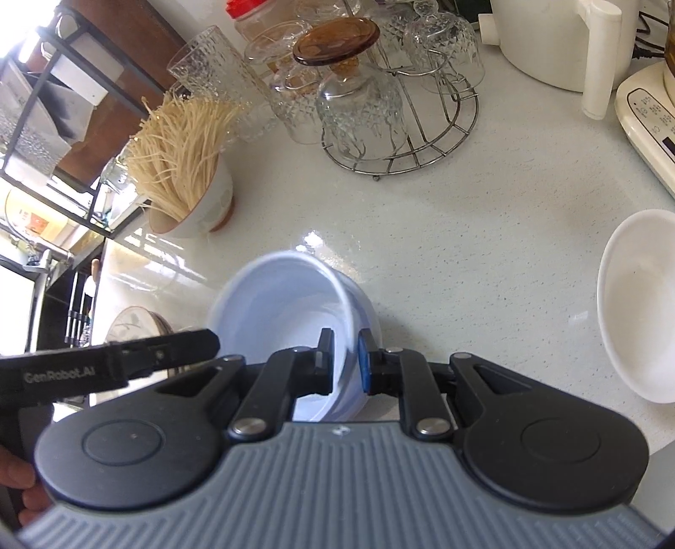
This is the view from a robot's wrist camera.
Query: Is the point @ <291, 321> nearer the camera than the spot at pixel <196, 153> is?
Result: Yes.
Query: For this image, determine the depth of the spot at pixel <312, 187>. Tell me briefly.
Result: Around 12.2 inches.
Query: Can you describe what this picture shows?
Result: A black gripper is closing on the rim of a pale blue bowl on a speckled light kitchen counter, with glassware on a wire rack, a pot of thin pale sticks or strands, and a white bowl around it.
Query: Find the depth of the speckled white stone countertop @ <485, 237>. Tell me briefly.
Result: It's roughly 8.6 inches from the lens.
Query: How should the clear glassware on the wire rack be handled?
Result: Grip each piece gently and lift it clear of the rack without knocking the others, since glass can break.
Query: Looking at this photo, what's the depth of the spot at pixel <223, 240>? Tell me briefly.
Result: Its depth is about 13.3 inches.
